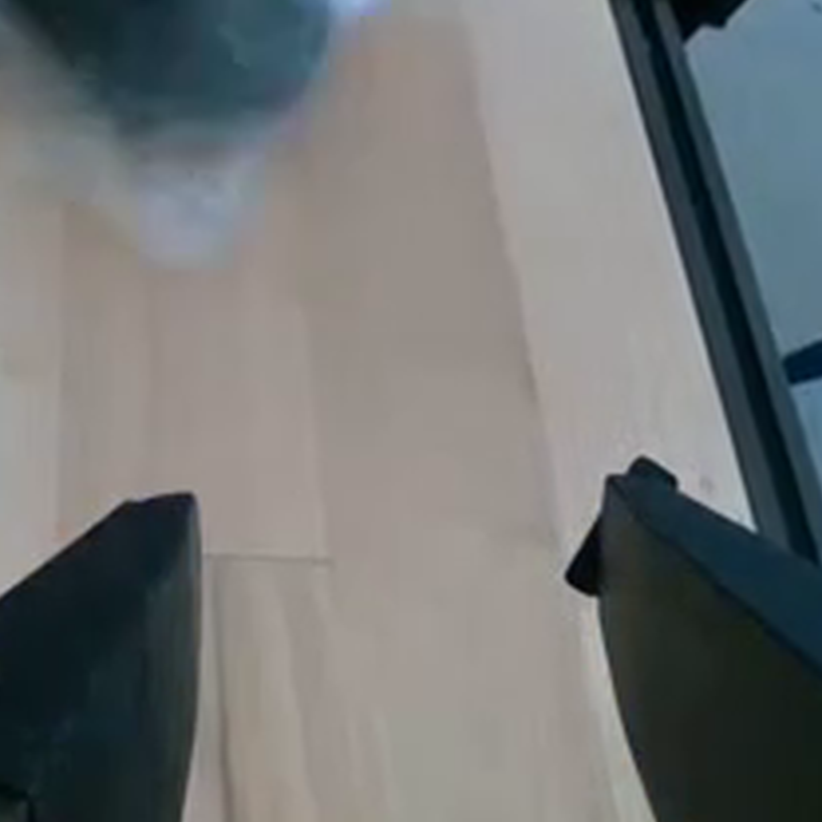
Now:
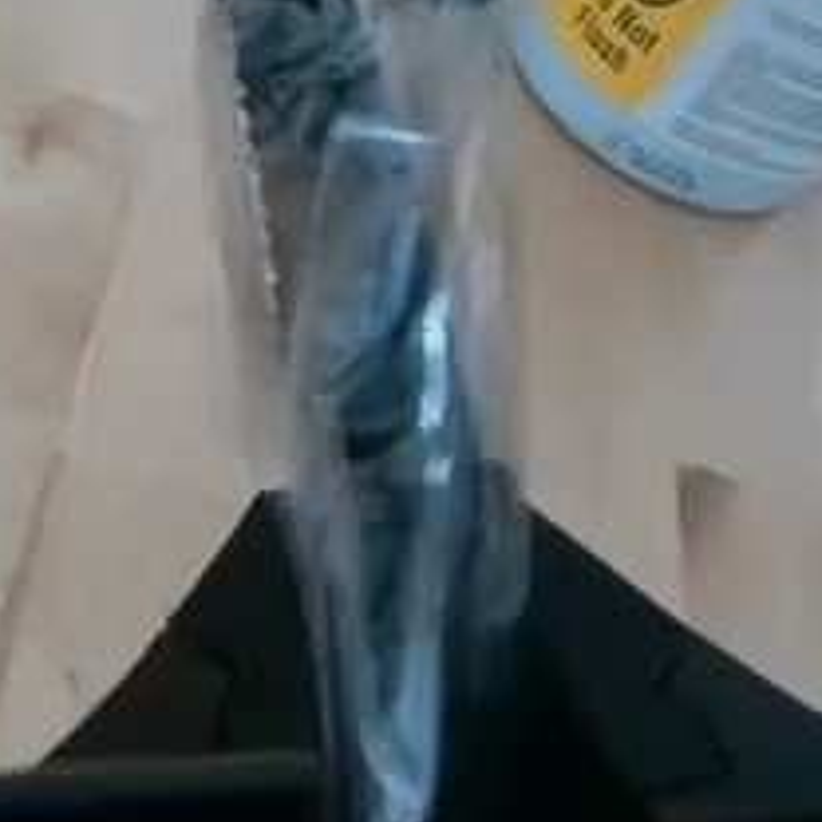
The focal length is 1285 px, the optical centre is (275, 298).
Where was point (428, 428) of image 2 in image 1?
moved
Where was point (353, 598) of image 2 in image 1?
on the gripper
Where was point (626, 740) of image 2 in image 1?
on the gripper
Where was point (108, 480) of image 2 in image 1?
out of view
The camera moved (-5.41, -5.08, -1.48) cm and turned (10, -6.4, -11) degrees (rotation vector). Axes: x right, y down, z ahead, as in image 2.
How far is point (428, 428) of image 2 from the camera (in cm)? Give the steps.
In image 1: it moved, so can't triangulate
Depth by eye: about 8.2 cm
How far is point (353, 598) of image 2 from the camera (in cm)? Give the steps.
In image 1: it moves with the camera, so can't triangulate
Depth by eye: about 7.9 cm
